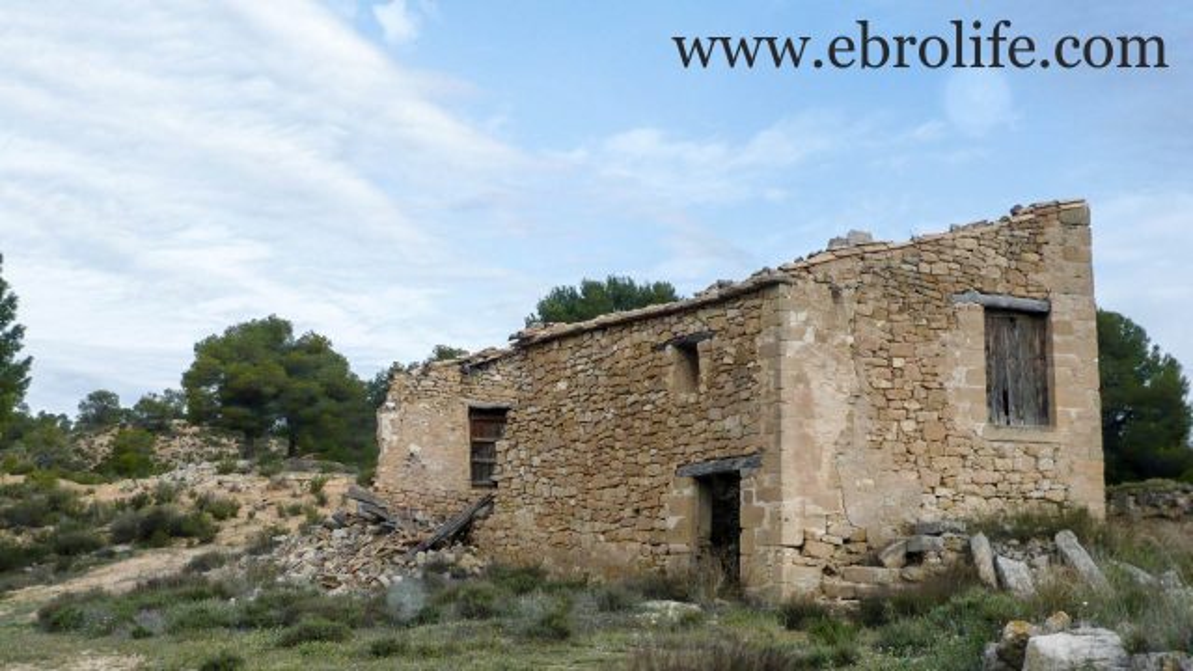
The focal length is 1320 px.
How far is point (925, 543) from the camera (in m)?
13.766
